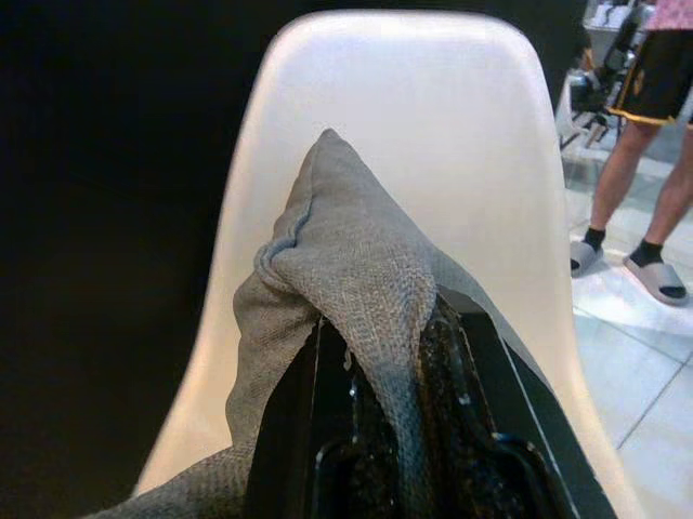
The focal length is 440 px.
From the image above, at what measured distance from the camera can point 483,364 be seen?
0.065 metres

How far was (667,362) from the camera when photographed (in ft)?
3.784

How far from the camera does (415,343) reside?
7.0 cm

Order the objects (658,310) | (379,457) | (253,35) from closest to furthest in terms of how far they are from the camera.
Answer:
(379,457), (253,35), (658,310)

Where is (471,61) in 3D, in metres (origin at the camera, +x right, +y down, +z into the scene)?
(0.119, -0.190, 0.420)

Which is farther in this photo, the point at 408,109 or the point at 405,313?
the point at 408,109

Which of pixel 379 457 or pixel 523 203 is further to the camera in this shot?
pixel 523 203

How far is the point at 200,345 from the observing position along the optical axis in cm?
49.1

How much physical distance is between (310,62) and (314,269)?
367 millimetres

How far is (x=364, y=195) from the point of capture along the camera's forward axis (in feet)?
0.589

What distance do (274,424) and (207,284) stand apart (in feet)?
1.488

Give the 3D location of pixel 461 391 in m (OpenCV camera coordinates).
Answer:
(0.016, 0.019, 0.061)

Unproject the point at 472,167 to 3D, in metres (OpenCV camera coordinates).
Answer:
(0.127, -0.093, 0.447)

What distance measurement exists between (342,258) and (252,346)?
0.154ft

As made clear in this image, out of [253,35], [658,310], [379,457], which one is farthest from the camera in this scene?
[658,310]

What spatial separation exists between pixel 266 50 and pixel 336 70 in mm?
66

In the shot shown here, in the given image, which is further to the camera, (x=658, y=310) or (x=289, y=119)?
(x=658, y=310)

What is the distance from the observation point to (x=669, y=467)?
90.5cm

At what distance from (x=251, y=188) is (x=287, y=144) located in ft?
0.184

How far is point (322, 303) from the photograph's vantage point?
3.14 inches

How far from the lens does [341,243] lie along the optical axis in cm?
11.4

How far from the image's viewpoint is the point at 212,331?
48.1 centimetres
